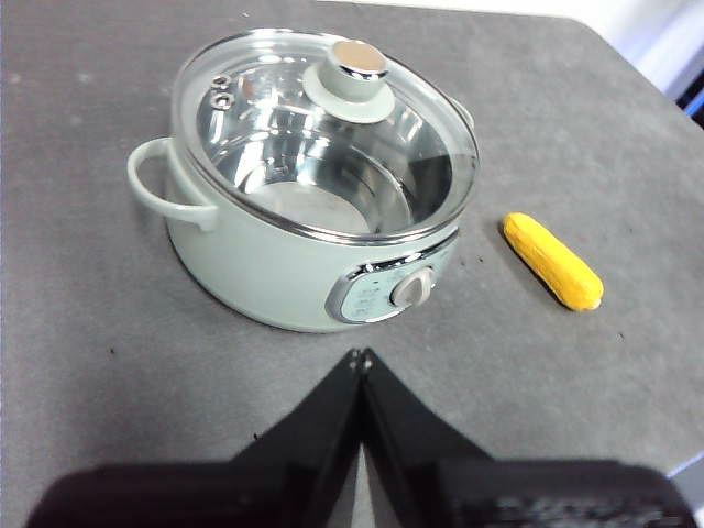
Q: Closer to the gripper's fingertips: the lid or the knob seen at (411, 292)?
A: The knob
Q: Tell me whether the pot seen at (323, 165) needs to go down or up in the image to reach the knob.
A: Down
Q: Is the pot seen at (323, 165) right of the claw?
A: No
